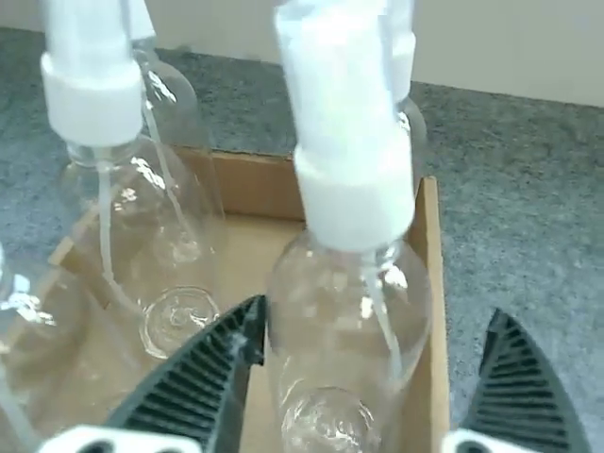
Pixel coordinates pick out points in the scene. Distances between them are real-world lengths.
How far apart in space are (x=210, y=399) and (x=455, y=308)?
145mm

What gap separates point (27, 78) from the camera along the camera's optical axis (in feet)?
1.15

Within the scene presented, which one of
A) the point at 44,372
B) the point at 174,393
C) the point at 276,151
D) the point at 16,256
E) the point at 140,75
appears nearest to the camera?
the point at 174,393

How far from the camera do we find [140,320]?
19.4 cm

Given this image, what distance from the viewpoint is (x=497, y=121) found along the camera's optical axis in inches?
12.04

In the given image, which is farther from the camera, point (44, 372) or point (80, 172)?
point (44, 372)

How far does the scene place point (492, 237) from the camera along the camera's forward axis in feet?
0.76

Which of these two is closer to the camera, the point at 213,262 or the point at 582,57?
the point at 213,262

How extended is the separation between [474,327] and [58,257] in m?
0.18

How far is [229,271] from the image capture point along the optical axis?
214 millimetres

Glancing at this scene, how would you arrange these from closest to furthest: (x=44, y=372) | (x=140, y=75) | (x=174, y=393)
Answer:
(x=174, y=393), (x=140, y=75), (x=44, y=372)

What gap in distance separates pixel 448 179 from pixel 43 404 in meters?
0.23

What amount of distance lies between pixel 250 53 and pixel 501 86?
8.17 inches

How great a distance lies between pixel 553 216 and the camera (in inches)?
9.51

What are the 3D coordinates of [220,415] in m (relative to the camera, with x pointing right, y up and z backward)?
(-0.018, -0.036, -0.081)

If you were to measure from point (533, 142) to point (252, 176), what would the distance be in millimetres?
195

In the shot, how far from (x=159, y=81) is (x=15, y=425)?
135 mm

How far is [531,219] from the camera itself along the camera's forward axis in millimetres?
240

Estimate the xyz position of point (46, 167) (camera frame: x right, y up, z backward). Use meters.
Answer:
(-0.170, 0.038, -0.272)

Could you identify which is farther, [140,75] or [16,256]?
[16,256]

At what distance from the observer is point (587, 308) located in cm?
20.1

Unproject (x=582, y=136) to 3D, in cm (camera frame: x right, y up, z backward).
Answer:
(18.6, 6.2, -29.4)

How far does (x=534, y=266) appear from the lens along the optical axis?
0.22 m
